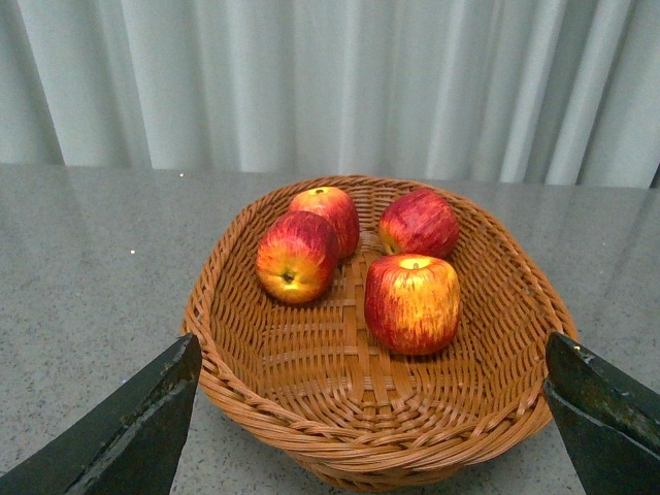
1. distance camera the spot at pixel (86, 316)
34.7 cm
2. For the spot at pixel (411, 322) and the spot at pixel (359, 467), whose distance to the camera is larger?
the spot at pixel (411, 322)
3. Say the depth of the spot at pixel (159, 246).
45.0 cm
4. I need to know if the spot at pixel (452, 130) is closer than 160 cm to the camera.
yes
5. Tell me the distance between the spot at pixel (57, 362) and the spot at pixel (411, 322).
25.8 cm
